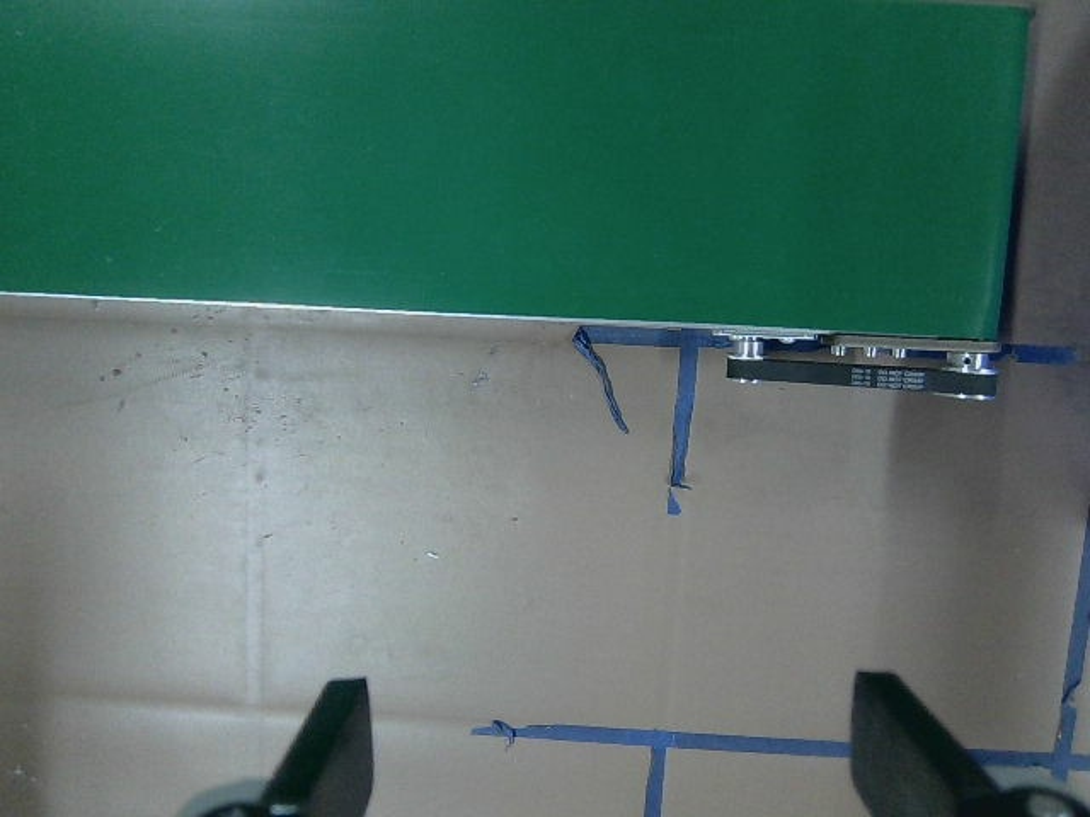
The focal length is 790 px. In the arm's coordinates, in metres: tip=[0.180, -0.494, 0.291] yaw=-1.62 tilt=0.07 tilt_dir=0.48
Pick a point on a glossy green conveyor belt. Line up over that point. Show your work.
Glossy green conveyor belt: at (736, 162)
Where the gripper would land: (589, 480)
Offset right in the image ≈ 0.070 m
Offset up in the image ≈ 0.159 m
Image right, in the arm's axes = (cos(yaw), sin(yaw)) = (cos(-1.62), sin(-1.62)) = (-0.049, -0.999)
Image up, in the arm's axes = (-sin(yaw), cos(yaw)) = (0.999, -0.049)
Move = offset right × image right + offset up × image up = 0.070 × (-0.049, -0.999) + 0.159 × (0.999, -0.049) = (0.155, -0.078) m
Target = tip + move = (0.180, -0.494) + (0.155, -0.078) = (0.335, -0.572) m
Distance to move = √(0.155² + (-0.078)²) = 0.174 m
Lined up to begin with (within 0.02 m)? 0.174 ≥ 0.02, so no
